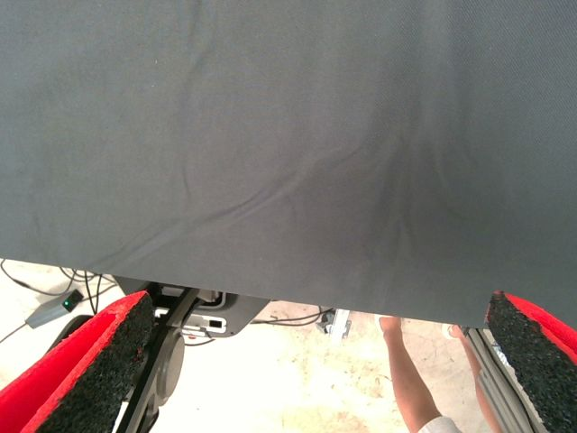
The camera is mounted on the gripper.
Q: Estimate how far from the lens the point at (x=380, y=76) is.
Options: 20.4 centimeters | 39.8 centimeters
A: 20.4 centimeters
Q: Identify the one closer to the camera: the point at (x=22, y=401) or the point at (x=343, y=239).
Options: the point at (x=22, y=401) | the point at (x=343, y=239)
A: the point at (x=22, y=401)
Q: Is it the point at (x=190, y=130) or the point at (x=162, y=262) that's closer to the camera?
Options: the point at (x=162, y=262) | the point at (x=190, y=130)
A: the point at (x=190, y=130)
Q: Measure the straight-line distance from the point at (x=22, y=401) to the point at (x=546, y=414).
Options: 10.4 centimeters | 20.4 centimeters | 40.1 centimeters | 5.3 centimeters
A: 10.4 centimeters
